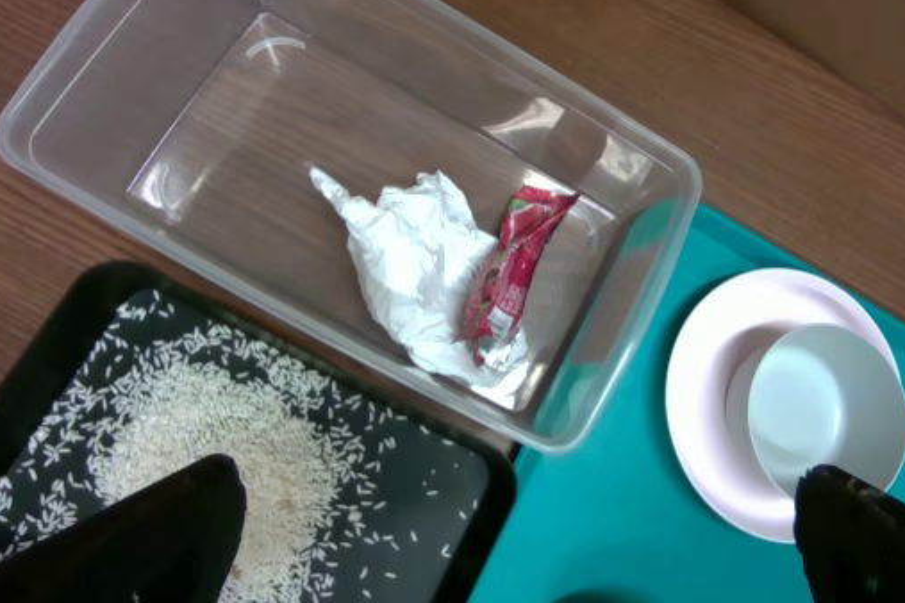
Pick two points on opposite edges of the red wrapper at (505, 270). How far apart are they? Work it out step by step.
Physical span ≈ 3.1 cm
Opposite edges: (486, 262), (530, 281)
Span in the image = √((530 − 486)² + (281 − 262)²) = 48 px
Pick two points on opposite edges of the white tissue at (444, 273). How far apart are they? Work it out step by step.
Physical span ≈ 8.1 cm
Opposite edges: (369, 306), (488, 254)
Span in the image = √((488 − 369)² + (306 − 254)²) = 130 px
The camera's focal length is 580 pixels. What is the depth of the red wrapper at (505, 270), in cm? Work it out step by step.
Depth = focal length × physical span ÷ span in the image = 580 × 3.1 ÷ 48 = 37.5 cm
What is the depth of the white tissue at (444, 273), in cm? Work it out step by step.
Depth = focal length × physical span ÷ span in the image = 580 × 8.1 ÷ 130 = 36.1 cm
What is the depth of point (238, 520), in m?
0.10
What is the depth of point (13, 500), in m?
0.32
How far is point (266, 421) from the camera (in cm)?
35.1
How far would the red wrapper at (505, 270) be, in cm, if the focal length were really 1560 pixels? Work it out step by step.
Depth = focal length × physical span ÷ span in the image = 1560 × 3.1 ÷ 48 = 100.8 cm
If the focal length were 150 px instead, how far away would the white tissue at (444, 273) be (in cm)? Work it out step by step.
Depth = focal length × physical span ÷ span in the image = 150 × 8.1 ÷ 130 = 9.3 cm
